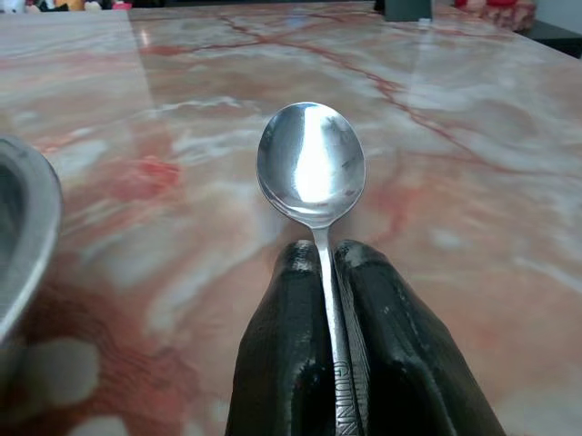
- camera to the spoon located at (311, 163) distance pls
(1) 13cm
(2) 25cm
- (1)
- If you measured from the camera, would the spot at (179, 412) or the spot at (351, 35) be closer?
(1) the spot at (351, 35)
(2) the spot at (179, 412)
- (2)
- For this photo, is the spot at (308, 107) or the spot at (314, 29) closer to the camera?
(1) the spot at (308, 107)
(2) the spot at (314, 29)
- (1)
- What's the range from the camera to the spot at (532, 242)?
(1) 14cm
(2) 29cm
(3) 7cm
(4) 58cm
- (1)
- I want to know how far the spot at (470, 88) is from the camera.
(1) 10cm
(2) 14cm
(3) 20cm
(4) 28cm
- (4)
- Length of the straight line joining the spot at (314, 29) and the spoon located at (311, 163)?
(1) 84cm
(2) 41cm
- (2)
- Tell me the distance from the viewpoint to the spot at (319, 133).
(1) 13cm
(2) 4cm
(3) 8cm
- (1)
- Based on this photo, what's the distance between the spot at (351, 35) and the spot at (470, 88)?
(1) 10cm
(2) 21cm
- (2)
